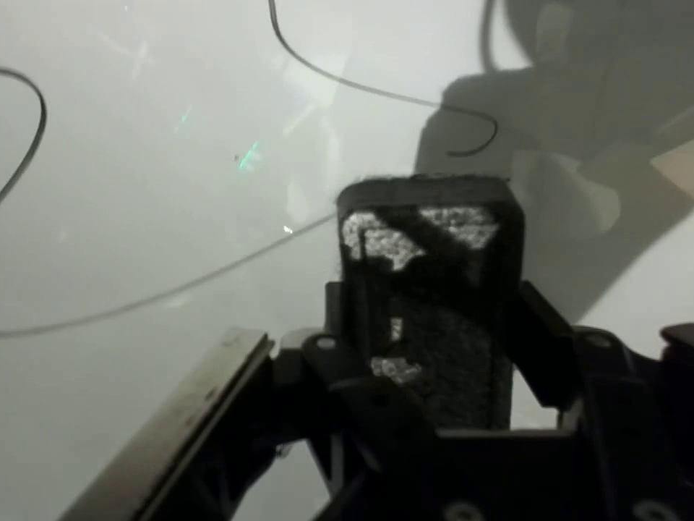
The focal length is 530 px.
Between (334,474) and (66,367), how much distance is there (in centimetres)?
35.9

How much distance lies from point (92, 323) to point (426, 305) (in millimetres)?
313

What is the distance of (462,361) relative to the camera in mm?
157

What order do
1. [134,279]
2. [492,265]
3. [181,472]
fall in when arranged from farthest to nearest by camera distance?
[134,279] → [492,265] → [181,472]

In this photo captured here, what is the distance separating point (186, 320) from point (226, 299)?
1.36 inches

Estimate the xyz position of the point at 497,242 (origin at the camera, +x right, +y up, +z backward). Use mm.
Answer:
(42, 5, -149)

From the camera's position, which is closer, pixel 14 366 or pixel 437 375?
pixel 437 375

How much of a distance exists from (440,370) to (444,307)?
0.020 meters

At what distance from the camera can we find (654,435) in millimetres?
88

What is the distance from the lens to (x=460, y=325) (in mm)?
155

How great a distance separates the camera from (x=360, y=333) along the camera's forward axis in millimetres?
156

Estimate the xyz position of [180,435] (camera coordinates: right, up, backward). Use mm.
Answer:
(-29, -30, -91)

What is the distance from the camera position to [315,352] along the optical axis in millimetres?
120

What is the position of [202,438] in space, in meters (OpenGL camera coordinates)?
(-0.025, -0.031, -0.091)

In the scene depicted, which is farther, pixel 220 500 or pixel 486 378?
pixel 486 378

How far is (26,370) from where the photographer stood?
0.398m

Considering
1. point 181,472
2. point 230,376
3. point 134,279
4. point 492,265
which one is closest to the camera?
point 181,472

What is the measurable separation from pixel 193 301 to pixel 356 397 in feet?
1.011

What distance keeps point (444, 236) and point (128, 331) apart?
31.0 cm

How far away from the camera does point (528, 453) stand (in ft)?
0.303

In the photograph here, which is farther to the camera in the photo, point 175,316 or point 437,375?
point 175,316

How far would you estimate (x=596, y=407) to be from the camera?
0.310 feet

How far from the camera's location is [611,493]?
0.240 feet
